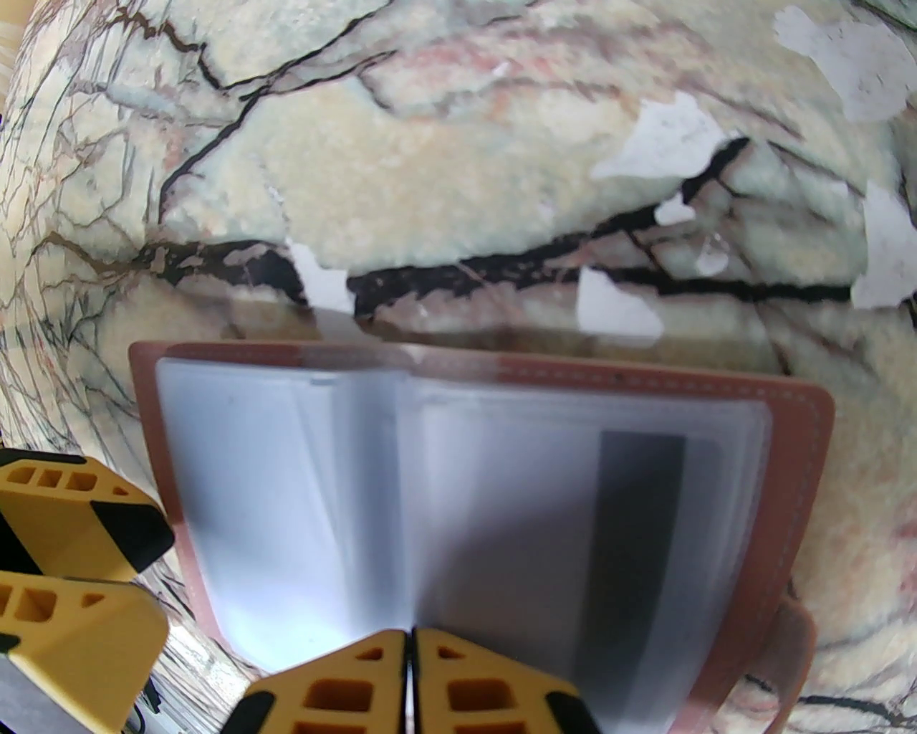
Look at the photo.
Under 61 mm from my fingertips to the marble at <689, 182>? no
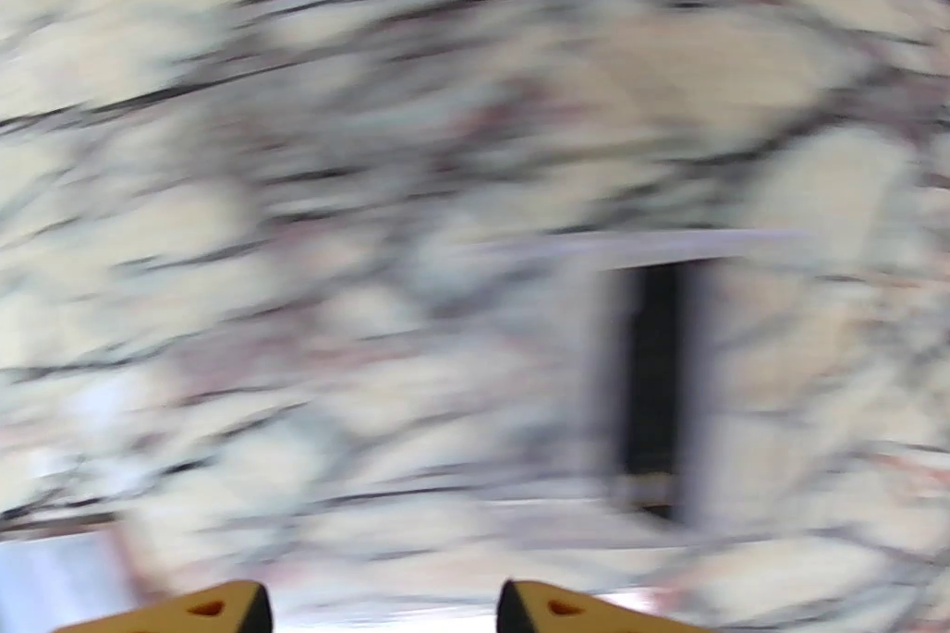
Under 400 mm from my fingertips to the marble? yes
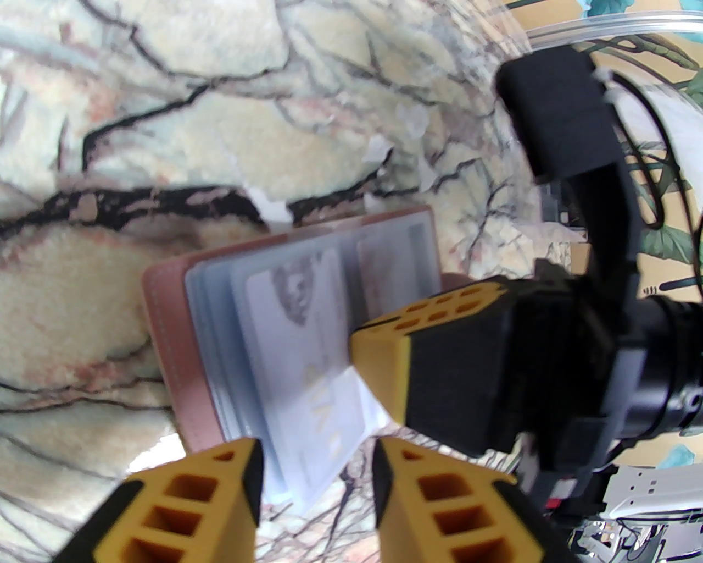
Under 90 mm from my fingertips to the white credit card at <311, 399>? yes
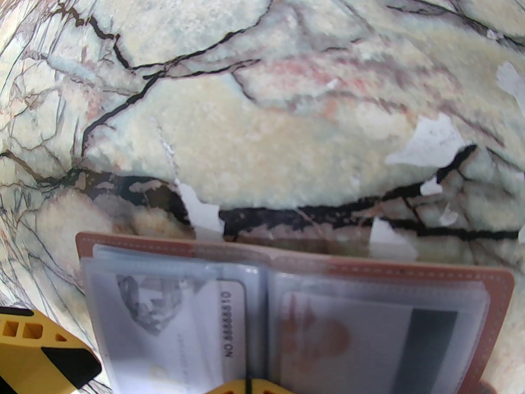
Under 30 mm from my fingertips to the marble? no
